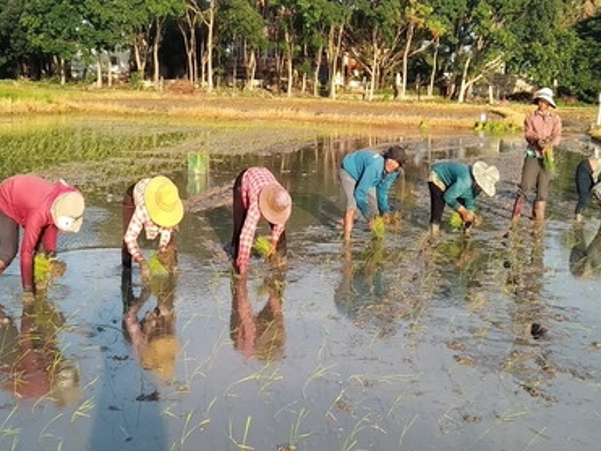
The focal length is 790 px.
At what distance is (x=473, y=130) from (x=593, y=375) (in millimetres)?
23915

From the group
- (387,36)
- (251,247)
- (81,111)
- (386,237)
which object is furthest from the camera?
(387,36)

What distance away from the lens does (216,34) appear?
43.9 m

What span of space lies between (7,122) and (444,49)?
28.1m

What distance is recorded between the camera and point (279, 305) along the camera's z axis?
653 centimetres

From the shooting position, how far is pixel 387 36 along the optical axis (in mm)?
40637

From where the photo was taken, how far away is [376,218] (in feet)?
28.8

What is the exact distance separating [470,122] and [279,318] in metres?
25.2

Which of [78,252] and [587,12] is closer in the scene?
[78,252]

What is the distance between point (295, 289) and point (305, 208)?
173 inches

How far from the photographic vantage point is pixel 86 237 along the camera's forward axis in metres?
8.71

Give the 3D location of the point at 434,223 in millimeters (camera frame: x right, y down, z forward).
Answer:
(1528, -24, 9193)

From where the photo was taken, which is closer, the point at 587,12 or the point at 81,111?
the point at 81,111

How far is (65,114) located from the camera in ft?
91.2

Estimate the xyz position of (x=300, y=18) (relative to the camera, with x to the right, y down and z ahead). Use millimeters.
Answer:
(-29, -10764, 41858)

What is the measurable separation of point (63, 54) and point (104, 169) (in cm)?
2955

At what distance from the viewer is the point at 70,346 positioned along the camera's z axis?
532 centimetres

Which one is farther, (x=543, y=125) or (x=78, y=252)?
(x=543, y=125)

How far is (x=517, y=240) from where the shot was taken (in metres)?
9.46

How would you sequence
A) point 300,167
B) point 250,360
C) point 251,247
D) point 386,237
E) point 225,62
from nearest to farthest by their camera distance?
1. point 250,360
2. point 251,247
3. point 386,237
4. point 300,167
5. point 225,62

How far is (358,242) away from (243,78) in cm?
4091

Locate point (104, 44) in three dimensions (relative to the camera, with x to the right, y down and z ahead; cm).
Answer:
(-1024, -944, 4111)

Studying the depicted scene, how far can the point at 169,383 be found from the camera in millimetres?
4790
